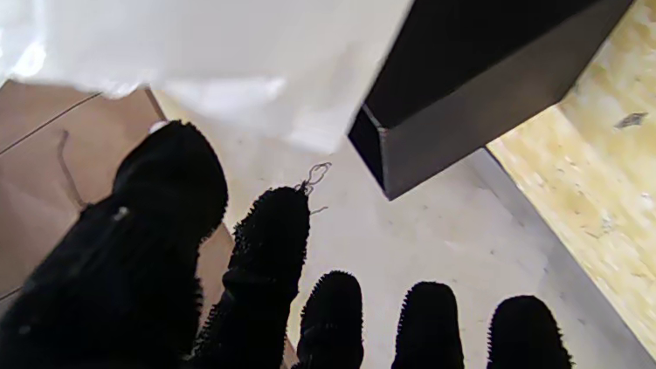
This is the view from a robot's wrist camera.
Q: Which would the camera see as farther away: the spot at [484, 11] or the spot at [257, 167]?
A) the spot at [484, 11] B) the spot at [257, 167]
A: B
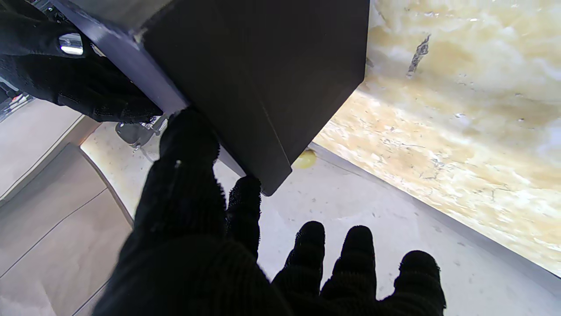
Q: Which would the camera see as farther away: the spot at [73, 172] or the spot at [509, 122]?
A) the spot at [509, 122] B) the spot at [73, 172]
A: B
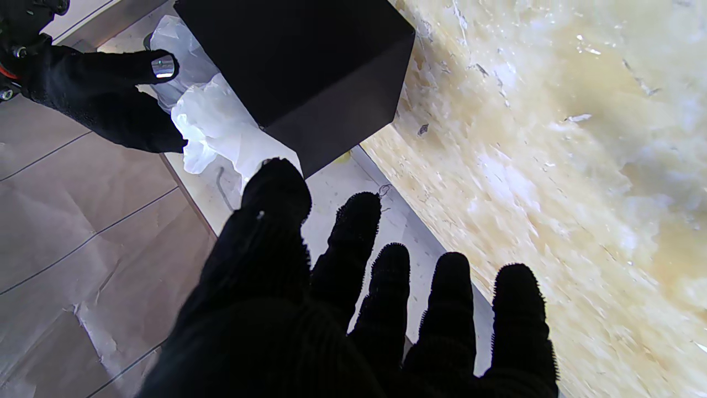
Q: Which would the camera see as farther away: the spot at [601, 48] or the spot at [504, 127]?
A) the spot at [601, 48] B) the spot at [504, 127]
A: B
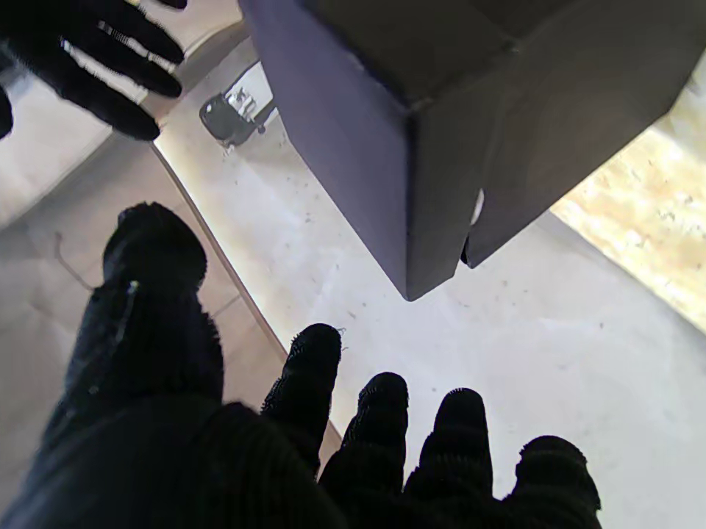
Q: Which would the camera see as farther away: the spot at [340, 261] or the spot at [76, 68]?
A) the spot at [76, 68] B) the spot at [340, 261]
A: B
